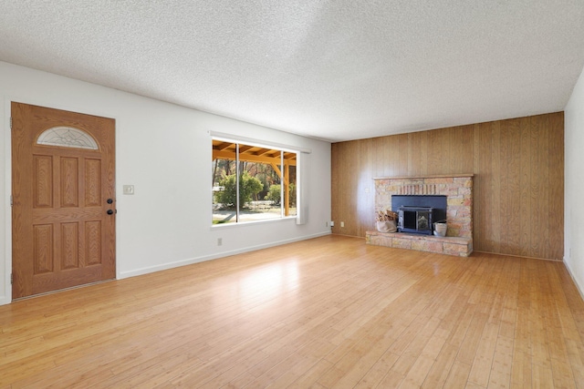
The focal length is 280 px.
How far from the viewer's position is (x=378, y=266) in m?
4.26

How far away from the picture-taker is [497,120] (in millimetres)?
5086

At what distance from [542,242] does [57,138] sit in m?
7.25

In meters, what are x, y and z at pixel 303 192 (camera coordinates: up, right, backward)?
(0.04, 0.27, -6.55)

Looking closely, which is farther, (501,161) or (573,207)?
(501,161)

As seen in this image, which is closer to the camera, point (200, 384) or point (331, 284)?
point (200, 384)

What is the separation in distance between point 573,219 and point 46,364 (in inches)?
222

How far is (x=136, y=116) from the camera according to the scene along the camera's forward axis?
12.6ft

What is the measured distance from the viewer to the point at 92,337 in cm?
223

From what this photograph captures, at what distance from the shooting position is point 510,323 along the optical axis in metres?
2.42

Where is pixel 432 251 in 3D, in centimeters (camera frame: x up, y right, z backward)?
(-108, 262, -521)

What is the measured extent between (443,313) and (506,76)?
2.71 m

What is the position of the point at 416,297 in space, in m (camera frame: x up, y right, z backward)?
(-1.12, 1.35, -3.03)

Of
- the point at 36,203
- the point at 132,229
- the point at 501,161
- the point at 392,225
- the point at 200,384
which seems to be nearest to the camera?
the point at 200,384

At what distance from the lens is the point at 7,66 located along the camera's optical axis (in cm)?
288

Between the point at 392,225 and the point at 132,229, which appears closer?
the point at 132,229

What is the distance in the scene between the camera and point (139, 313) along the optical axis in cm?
266

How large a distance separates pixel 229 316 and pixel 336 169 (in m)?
5.40

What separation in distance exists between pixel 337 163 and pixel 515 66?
183 inches

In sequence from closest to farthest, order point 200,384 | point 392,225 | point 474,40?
point 200,384, point 474,40, point 392,225

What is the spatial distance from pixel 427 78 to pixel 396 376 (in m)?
3.04

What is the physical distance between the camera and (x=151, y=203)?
157 inches

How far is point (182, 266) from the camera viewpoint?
4293mm
